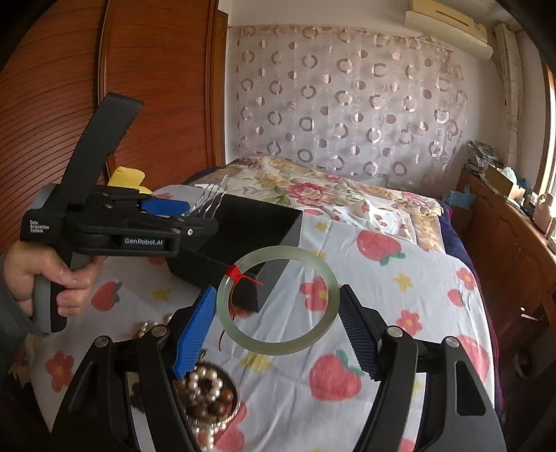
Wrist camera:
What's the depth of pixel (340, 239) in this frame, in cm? 31.9 cm
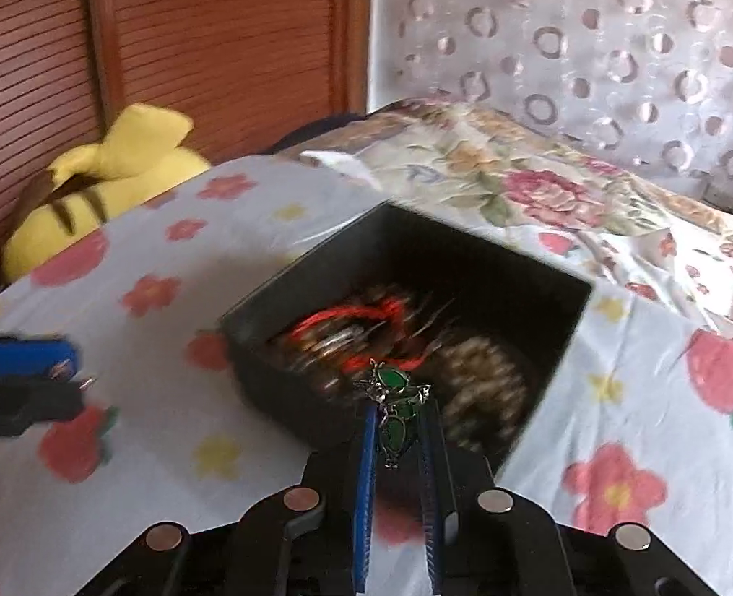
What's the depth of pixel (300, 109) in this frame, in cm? 115.5 cm
